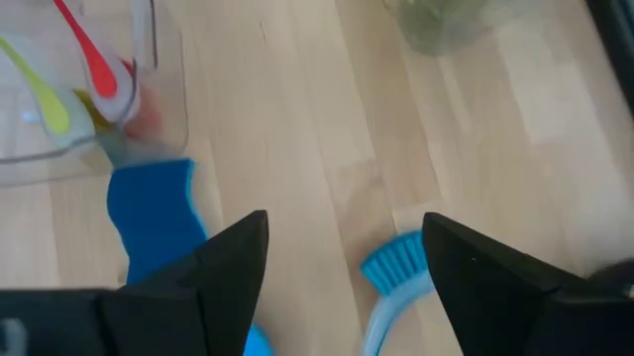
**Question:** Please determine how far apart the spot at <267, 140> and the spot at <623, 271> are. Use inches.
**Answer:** 12.7

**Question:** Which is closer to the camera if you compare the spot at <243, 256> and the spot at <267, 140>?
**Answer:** spot at <243, 256>

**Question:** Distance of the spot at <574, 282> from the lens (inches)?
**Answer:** 2.4

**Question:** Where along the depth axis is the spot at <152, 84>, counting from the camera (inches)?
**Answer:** 11.4

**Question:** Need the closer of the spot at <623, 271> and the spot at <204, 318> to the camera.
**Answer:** spot at <204, 318>

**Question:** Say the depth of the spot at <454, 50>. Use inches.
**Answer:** 12.0

